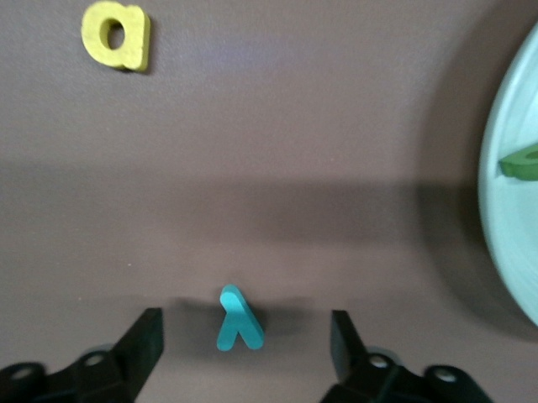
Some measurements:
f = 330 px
For alignment with the blue plate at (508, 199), what lateral step should the arm take in cm? Return JSON. Positive means right.
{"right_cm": 12}
Guess how far the blue plate is from the lens. I need it in cm. Return JSON.
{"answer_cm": 14}
Along the tool's up/down axis, how far is the blue plate from the gripper's pointing line in cm? Return JSON. Positive means up.
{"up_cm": 6}
